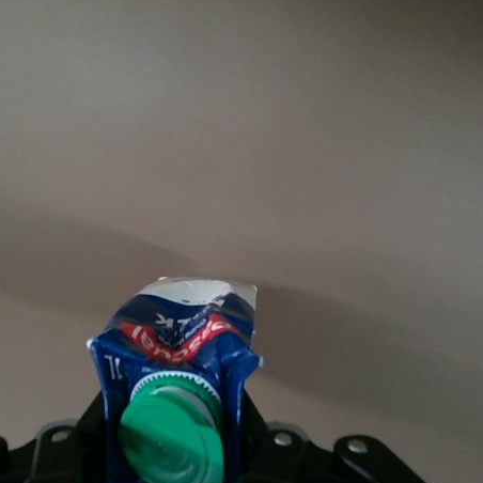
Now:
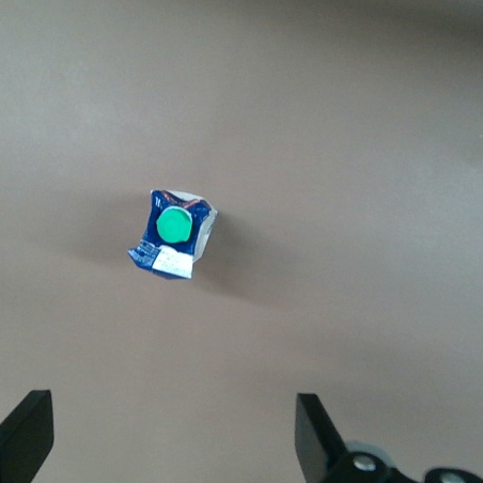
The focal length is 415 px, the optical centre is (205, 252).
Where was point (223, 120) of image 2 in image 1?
[400, 204]
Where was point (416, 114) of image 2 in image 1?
out of view
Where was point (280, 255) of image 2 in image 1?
[456, 399]
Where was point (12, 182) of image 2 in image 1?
[78, 269]
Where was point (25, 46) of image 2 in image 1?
[104, 75]
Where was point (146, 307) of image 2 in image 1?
hidden
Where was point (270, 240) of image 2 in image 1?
[445, 378]
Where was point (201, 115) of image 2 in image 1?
[366, 196]
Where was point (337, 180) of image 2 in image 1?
out of view
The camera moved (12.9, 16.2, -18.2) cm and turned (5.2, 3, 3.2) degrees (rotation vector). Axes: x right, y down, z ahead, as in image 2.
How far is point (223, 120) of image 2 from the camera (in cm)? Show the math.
Match in image 1: (400, 204)
Lens distortion: small
With the camera's turn undone = (400, 204) rotated by (-5.2, -3, -3.2) degrees = (371, 233)
Shift in x = 371 - 223 = 148 px
Pixels from centre = 371 - 205 = 166 px
Depth = (focal length · move right - pixels from centre · move ahead) / shift = (415 · 12.9 - 166 · (-18.2)) / 148 = (5353.5 - (-3021.2)) / 148 = 8374.7 / 148 = 56.6 cm
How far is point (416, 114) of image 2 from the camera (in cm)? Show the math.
Match in image 1: out of view, so can't triangulate
Depth ≈ 54.7 cm
